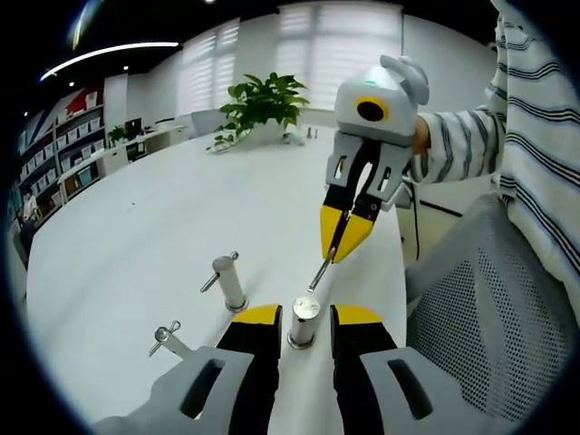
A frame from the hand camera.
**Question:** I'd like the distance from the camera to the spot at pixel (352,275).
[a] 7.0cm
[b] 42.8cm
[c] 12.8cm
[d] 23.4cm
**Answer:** d

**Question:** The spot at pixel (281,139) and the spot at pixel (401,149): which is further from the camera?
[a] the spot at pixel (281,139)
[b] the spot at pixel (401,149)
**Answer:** a

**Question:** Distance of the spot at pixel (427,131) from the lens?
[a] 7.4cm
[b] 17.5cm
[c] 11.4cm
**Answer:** b

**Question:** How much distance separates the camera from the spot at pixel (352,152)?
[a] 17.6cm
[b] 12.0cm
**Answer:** a

